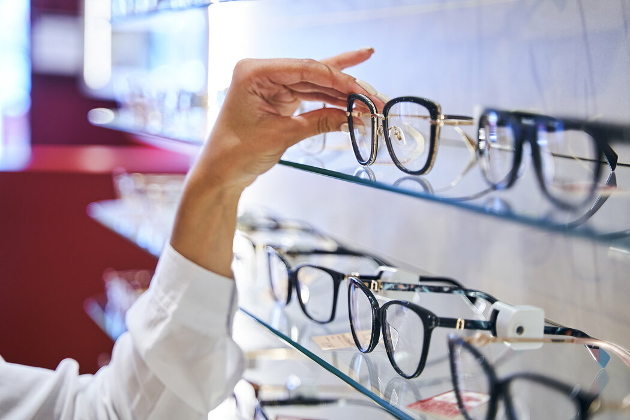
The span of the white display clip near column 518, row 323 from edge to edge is 3.4 cm.
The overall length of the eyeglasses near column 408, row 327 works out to 14.5 cm.
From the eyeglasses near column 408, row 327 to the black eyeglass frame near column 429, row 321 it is 2.4 cm.
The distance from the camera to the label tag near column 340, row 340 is 57.6 cm.
